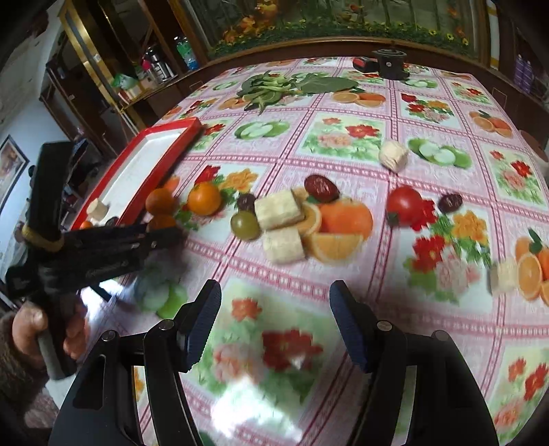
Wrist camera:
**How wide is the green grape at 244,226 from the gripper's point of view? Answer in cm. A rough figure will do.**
2 cm

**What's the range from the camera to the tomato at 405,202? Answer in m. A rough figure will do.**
0.13 m

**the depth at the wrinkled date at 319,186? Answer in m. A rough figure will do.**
0.17 m

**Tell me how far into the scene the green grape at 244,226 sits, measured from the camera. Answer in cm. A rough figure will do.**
17 cm

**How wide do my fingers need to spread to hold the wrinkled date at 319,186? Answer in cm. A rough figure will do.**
2 cm

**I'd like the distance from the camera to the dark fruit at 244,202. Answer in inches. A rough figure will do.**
7 in

